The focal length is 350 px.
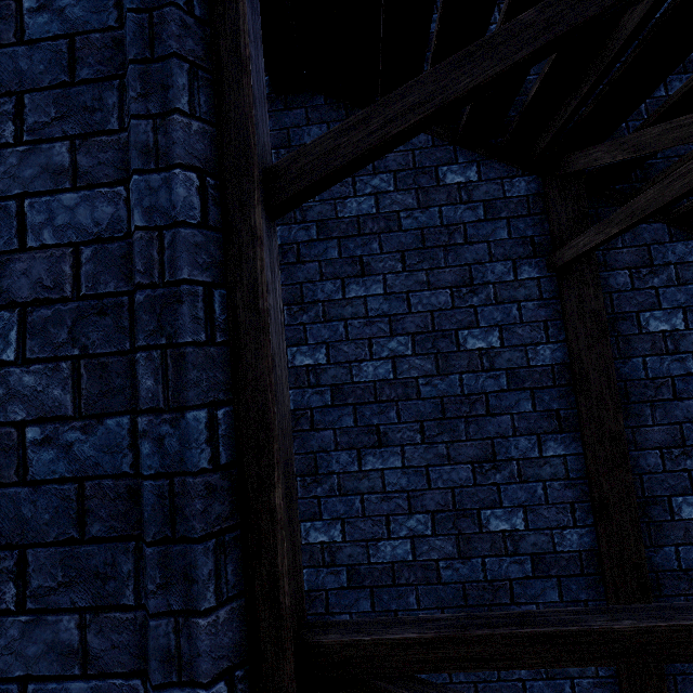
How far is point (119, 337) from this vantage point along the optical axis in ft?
3.59

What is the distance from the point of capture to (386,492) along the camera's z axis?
2.93 meters

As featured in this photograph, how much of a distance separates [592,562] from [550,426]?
1103 millimetres

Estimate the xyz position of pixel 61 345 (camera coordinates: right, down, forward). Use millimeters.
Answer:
(-911, -2, 1106)

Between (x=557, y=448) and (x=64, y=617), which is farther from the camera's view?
(x=557, y=448)

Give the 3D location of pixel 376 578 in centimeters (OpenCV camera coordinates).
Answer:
(25, 192, 287)

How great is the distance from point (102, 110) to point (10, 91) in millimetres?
354

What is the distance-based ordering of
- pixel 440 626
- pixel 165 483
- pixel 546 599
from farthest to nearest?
pixel 546 599, pixel 440 626, pixel 165 483

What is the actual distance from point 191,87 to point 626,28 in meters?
2.34

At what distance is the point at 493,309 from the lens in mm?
2996

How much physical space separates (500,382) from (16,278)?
304cm

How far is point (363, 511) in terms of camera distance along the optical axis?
115 inches

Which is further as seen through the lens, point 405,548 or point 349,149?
point 405,548

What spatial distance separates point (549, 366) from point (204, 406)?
9.36 feet

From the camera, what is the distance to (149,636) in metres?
0.97

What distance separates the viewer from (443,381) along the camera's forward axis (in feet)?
9.75

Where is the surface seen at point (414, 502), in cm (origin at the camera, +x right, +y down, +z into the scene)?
(57, 131, 290)

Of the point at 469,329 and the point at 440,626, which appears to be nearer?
the point at 440,626

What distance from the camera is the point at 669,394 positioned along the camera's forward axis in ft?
9.31

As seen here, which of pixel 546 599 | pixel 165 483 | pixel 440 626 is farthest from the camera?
pixel 546 599

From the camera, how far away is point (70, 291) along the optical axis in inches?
44.1

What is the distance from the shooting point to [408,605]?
2.84 m

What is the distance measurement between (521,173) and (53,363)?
3552 mm
